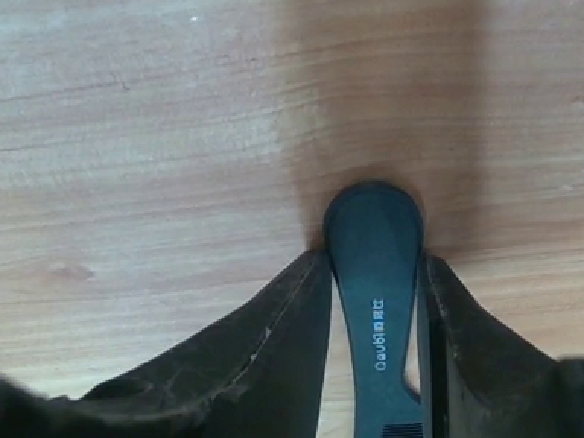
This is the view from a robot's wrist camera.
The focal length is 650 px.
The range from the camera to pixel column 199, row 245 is 5.9 inches.
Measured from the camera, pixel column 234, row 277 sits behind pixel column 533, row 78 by 1.8 inches.
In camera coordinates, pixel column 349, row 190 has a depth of 5.3 inches.
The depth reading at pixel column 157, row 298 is 6.5 inches.
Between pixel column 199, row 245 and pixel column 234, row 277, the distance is 0.5 inches.
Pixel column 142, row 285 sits 6.4 inches from the camera.
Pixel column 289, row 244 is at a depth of 5.8 inches.
